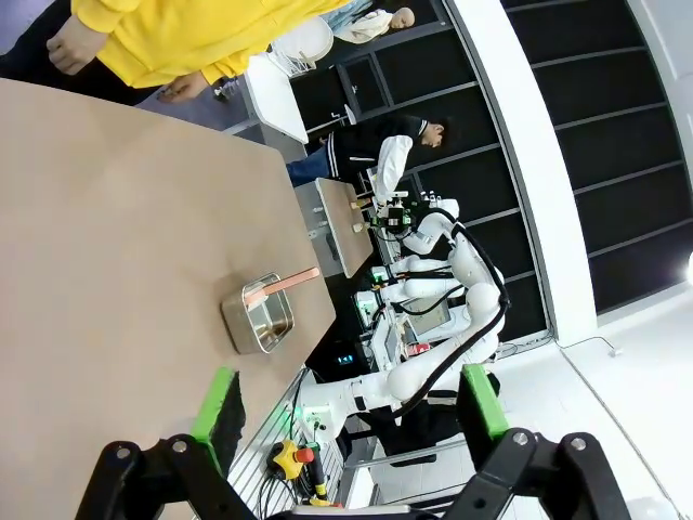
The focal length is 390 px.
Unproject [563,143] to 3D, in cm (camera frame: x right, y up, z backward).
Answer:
(224.7, 126.0, -349.0)

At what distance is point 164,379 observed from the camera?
18.68 inches

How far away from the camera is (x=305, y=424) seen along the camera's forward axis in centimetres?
111.7

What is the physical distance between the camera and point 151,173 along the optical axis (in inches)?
22.29

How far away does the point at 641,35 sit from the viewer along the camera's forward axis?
291.2 centimetres

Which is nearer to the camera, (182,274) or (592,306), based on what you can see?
(182,274)

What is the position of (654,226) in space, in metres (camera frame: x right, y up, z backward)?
(3.536, 0.445, -3.499)

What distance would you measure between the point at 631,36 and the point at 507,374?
161.00 inches

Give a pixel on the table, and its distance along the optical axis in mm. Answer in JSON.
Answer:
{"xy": [107, 238], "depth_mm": 445}

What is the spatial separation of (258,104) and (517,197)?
3.452m

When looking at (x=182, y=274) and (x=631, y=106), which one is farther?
(x=631, y=106)

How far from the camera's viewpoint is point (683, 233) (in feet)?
11.272

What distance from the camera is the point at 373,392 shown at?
1.133 m

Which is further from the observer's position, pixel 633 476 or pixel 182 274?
pixel 633 476

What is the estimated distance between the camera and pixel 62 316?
0.344 m

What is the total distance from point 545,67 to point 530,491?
431.9 centimetres

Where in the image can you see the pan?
(258,321)

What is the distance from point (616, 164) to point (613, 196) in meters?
0.358

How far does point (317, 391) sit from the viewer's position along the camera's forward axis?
1.182 m
